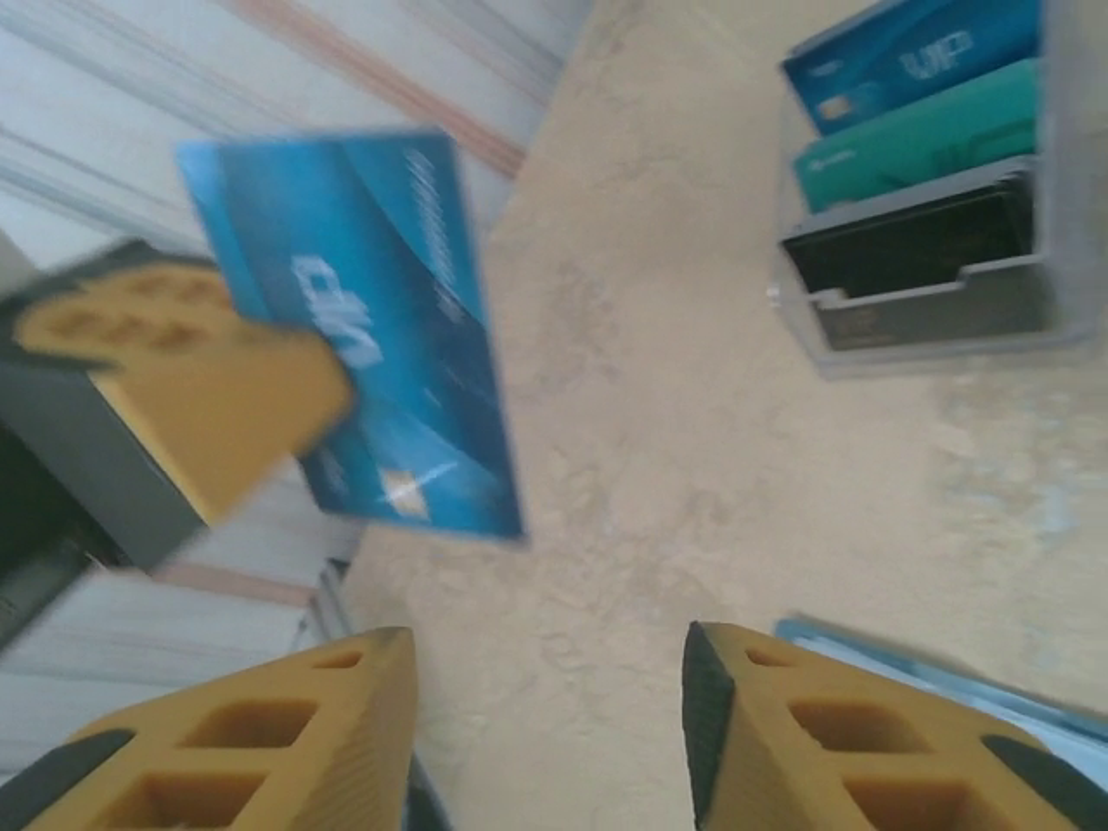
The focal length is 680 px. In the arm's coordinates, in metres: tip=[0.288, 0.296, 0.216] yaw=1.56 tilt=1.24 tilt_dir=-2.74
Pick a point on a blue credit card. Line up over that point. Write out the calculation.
Blue credit card: at (390, 329)
Going straight down, the gripper lands at: (1079, 765)
Gap right in the image ≈ -0.018 m
Gap up in the image ≈ 0.057 m
Image right, in the arm's axes = (cos(yaw), sin(yaw)) = (cos(1.56), sin(1.56)) = (0.011, 1.000)
Image up, in the arm's axes = (-sin(yaw), cos(yaw)) = (-1.000, 0.011)
Move = gap right × image right + gap up × image up = -0.018 × (0.011, 1.000) + 0.057 × (-1.000, 0.011) = (-0.057, -0.017) m
Goal = tip + move = (0.288, 0.296) + (-0.057, -0.017) = (0.231, 0.279) m
Distance to move = √((-0.057)² + (-0.017)²) = 0.059 m
Lined up to begin with (within 0.02 m)? 0.059 ≥ 0.02, so no
